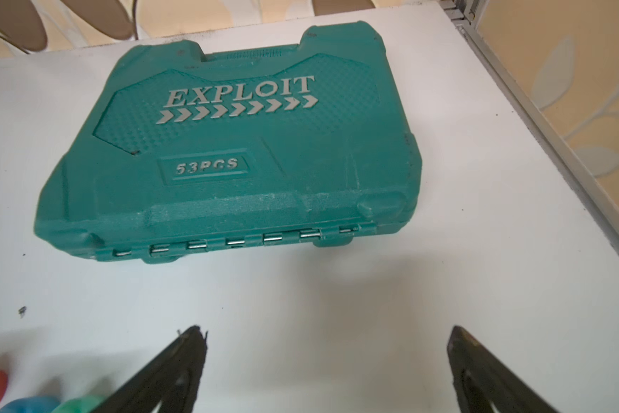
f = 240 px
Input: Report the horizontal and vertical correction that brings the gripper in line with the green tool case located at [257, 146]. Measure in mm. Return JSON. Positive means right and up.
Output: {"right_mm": -48, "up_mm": 50}
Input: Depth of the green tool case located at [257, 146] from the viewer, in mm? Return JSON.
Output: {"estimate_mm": 163}
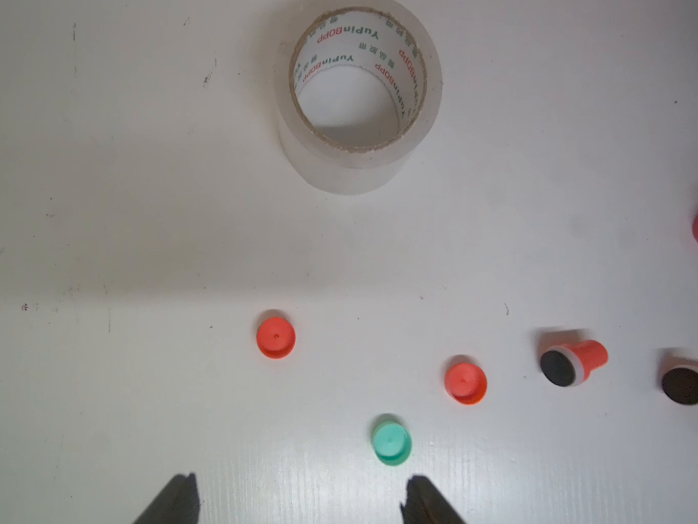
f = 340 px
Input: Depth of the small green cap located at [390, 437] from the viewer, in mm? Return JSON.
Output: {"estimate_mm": 234}
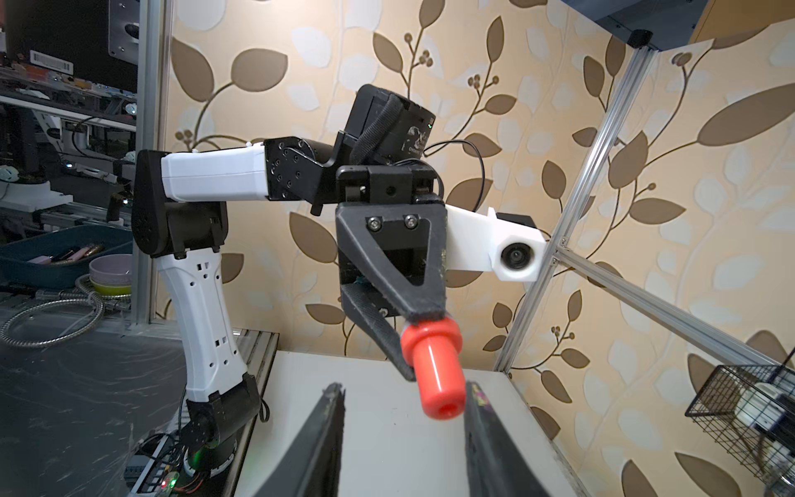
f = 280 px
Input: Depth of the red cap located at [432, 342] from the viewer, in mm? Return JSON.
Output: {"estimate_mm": 108}
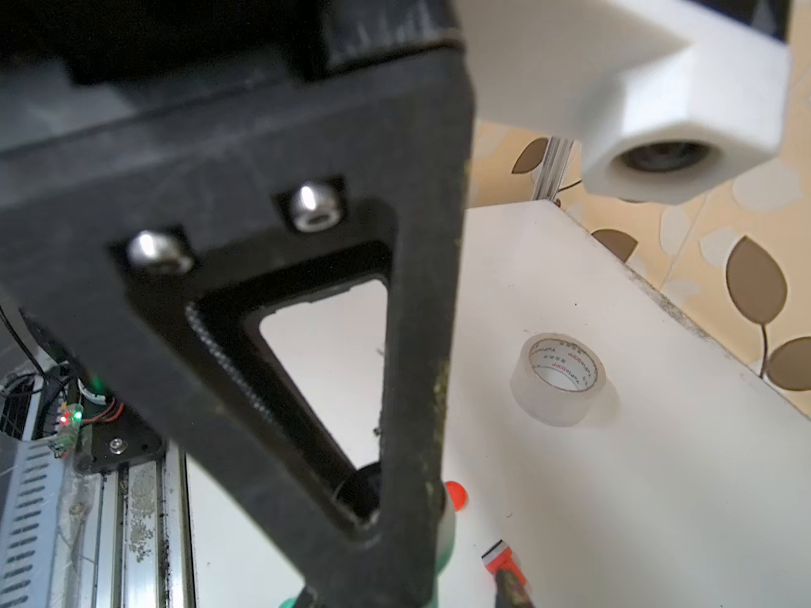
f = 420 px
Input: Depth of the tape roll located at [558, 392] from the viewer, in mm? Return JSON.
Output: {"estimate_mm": 453}
